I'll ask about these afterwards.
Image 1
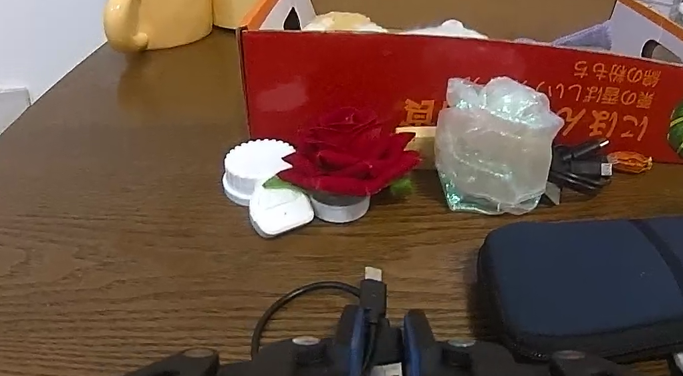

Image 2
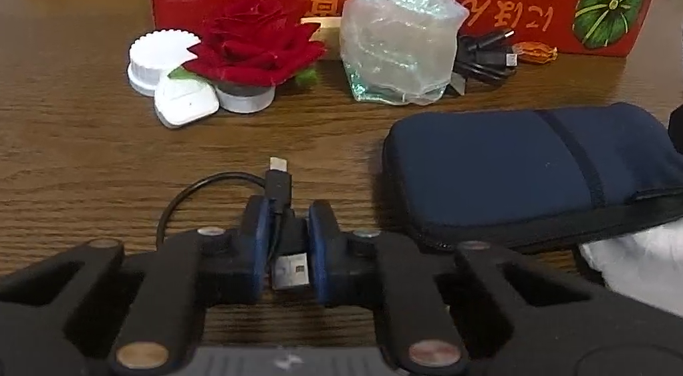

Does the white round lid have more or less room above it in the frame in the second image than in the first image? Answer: less
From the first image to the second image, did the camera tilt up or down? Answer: down
